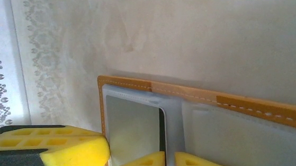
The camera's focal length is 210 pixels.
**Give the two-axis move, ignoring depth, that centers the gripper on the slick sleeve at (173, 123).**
right by 0.1 cm and up by 1.5 cm

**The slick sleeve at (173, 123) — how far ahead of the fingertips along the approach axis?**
0.8 cm

